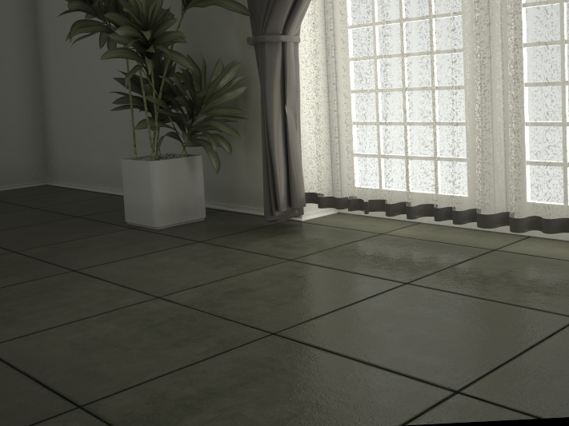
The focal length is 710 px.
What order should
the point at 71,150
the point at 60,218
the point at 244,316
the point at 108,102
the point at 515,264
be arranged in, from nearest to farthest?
the point at 244,316 < the point at 515,264 < the point at 60,218 < the point at 108,102 < the point at 71,150

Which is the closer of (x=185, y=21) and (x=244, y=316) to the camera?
(x=244, y=316)

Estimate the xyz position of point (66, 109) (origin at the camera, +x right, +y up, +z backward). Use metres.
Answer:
(-1.69, 0.81, -5.51)

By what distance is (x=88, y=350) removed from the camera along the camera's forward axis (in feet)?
6.63

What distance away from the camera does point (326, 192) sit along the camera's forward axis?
11.4 ft

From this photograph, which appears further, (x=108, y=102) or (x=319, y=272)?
(x=108, y=102)

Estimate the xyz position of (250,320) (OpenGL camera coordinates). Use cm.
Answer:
(-10, -32, -219)

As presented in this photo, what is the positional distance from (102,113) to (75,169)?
64 cm

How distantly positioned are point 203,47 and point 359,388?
2896mm

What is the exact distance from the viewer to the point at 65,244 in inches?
136

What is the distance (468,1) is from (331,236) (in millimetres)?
1210

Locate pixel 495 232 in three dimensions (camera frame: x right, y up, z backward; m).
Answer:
(0.95, -0.09, -3.15)

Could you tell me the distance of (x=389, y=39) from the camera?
3.01 m

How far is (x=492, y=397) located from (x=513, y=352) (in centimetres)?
27

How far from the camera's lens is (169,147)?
14.9 ft

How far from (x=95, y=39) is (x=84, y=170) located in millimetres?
1013

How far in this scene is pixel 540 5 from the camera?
2540 millimetres

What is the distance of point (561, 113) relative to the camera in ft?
8.39

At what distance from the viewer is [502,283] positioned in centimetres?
239

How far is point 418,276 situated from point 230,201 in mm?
1832

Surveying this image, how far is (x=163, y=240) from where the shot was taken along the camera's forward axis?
3.40m

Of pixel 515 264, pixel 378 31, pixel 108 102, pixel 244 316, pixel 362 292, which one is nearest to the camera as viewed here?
pixel 244 316

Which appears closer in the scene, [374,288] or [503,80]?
[374,288]
